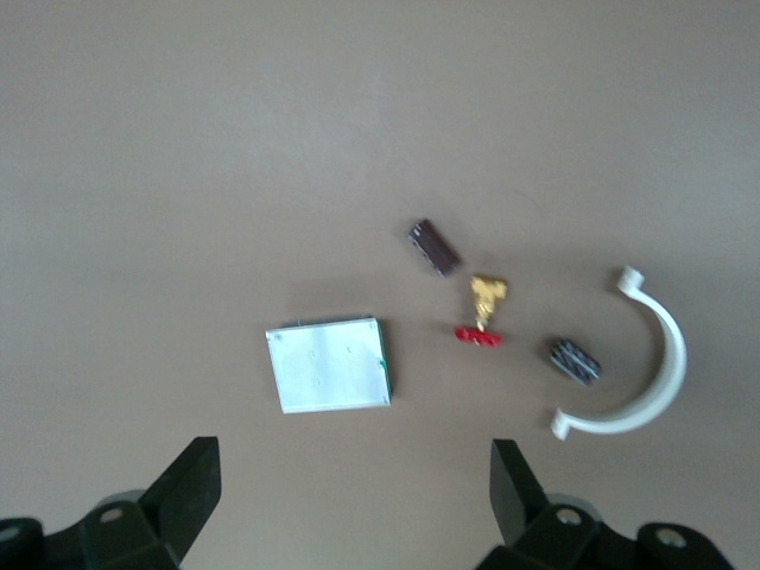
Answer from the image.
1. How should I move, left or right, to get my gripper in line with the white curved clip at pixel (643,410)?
Right, judging by the image.
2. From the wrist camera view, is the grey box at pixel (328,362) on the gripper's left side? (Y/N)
Y.
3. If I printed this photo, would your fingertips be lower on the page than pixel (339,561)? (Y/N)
N.
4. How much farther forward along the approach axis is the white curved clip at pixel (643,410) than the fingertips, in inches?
Roughly 12.6 in ahead of the tips.
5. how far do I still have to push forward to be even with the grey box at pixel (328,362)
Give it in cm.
Looks like 34.9 cm.
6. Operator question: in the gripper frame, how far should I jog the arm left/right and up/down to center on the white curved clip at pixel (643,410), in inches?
Move the gripper 11.4 in to the right and 3.8 in down.
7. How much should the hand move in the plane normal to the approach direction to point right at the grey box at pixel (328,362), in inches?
To line the gripper up with the grey box at pixel (328,362) in its own frame, it should move 2.1 in to the left and 2.0 in down.
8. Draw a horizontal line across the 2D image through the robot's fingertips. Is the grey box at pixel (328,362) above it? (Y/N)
Y.
